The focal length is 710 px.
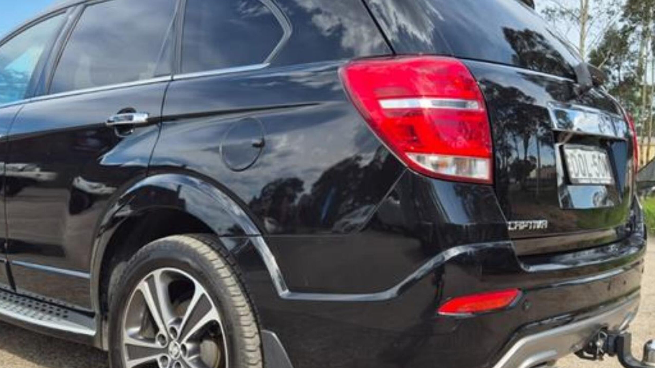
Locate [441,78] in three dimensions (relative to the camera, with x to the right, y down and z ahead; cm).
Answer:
(32, -30, 205)

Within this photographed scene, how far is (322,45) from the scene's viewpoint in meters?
2.23

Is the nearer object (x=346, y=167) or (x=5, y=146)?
(x=346, y=167)

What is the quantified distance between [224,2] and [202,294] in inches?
43.1

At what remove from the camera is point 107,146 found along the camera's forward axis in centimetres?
265

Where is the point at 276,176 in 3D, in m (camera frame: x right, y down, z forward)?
(-0.16, -0.02, 2.12)

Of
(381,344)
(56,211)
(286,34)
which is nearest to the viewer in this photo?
(381,344)

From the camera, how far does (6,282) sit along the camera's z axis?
3227mm

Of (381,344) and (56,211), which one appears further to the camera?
(56,211)

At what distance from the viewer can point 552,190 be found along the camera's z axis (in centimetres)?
224

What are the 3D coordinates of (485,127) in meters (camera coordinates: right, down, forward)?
(0.46, -0.16, 2.07)

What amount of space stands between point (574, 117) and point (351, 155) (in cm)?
88

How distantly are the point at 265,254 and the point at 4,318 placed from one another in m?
1.58

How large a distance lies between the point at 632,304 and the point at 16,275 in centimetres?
259

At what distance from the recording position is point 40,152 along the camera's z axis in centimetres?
295

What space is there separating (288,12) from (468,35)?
0.60 meters

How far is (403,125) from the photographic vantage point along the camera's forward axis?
1990mm

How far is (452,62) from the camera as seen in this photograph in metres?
2.10

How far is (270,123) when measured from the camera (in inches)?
85.8

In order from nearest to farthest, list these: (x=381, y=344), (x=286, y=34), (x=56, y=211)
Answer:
(x=381, y=344), (x=286, y=34), (x=56, y=211)

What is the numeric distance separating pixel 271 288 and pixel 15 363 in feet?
6.28

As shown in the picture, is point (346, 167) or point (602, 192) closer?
point (346, 167)

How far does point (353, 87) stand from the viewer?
2.06 metres
